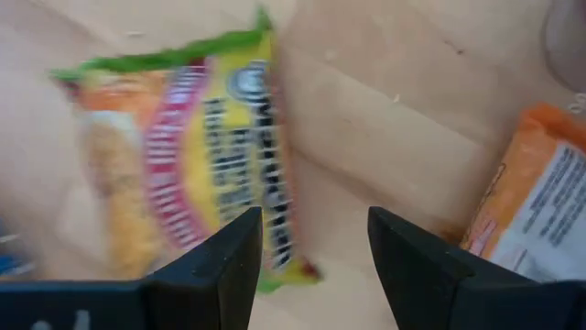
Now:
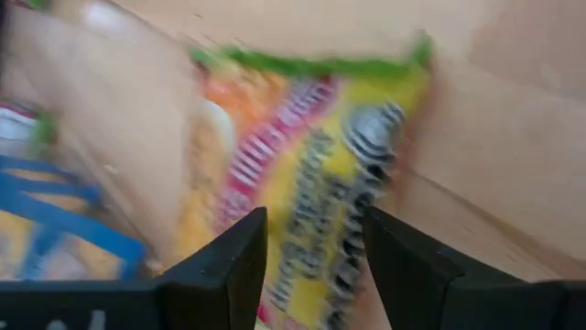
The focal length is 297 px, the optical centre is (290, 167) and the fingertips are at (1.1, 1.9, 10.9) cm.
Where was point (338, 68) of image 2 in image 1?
[203, 47]
